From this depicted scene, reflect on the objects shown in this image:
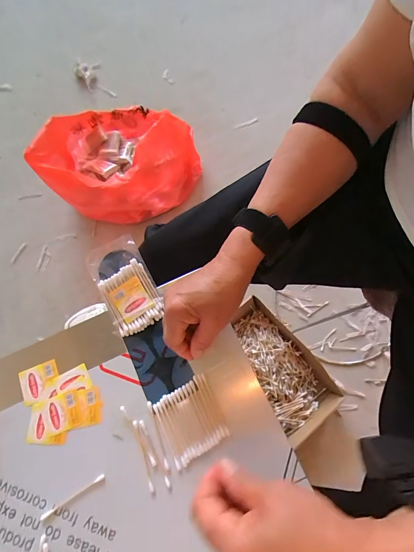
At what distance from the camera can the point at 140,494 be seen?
1.030ft

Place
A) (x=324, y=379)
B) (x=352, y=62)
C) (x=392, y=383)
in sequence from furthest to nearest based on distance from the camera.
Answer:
1. (x=324, y=379)
2. (x=392, y=383)
3. (x=352, y=62)

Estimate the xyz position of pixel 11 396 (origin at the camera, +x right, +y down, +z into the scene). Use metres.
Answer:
(-0.225, 0.139, 0.343)

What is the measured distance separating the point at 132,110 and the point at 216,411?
894mm

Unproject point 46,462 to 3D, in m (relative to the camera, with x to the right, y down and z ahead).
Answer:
(-0.174, 0.203, 0.324)

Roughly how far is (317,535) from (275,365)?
0.555m

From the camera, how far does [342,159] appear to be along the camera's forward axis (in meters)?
0.294

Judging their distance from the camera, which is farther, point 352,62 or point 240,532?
point 352,62

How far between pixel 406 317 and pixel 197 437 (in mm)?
293

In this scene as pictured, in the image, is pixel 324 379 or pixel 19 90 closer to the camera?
pixel 324 379

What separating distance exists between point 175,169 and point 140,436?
28.20 inches

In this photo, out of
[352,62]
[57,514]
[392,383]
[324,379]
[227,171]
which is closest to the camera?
[352,62]

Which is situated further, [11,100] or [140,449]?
[11,100]

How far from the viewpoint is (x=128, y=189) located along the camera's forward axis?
2.644 ft

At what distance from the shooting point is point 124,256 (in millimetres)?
371

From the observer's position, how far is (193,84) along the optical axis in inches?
42.06

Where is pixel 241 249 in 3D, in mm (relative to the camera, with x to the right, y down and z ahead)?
(35, -26, 299)

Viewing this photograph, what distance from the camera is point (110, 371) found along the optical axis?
350mm

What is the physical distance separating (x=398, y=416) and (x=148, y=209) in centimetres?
74.0

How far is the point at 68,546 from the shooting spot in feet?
0.995

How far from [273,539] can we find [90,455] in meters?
0.216

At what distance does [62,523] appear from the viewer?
12.15 inches

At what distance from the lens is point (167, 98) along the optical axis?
3.440ft
